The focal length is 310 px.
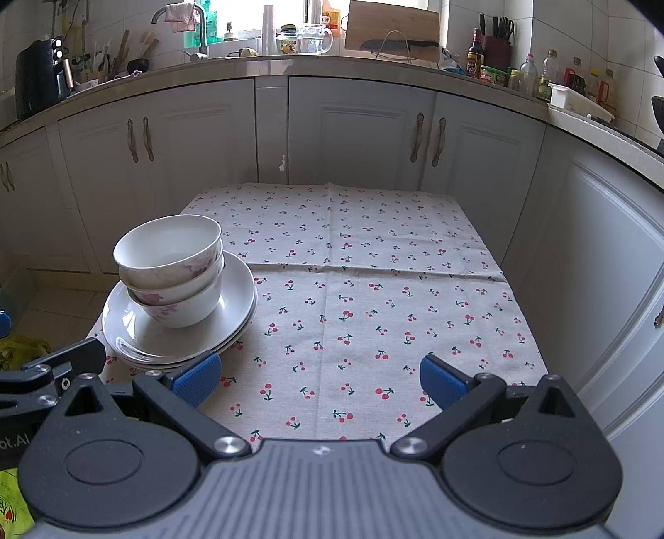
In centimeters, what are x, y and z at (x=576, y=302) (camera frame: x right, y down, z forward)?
(65.7, 4.8, 59.6)

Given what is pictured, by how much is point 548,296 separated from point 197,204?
0.942 metres

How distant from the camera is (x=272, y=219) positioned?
0.530 metres

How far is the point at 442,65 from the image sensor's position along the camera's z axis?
0.886 meters

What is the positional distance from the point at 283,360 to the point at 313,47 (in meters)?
0.757

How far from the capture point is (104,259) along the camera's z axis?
3.466ft

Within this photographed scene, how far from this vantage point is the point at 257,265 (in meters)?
0.421

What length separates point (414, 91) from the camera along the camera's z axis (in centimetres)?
66.5

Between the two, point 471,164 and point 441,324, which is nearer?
point 441,324

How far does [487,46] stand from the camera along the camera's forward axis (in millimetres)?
797

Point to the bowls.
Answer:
(174,270)

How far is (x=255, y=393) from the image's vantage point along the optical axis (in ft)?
0.906

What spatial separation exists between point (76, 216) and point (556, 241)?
165.5 centimetres

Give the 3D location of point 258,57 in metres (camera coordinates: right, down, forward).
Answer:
(-0.153, -0.551, 0.593)

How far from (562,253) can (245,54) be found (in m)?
1.082

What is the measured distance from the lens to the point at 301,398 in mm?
273

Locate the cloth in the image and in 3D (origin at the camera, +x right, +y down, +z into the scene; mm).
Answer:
(373, 299), at (65, 18, 381)

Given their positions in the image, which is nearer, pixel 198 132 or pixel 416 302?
pixel 416 302

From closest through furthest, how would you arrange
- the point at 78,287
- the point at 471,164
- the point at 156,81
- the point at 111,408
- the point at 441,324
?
the point at 111,408 → the point at 441,324 → the point at 156,81 → the point at 471,164 → the point at 78,287
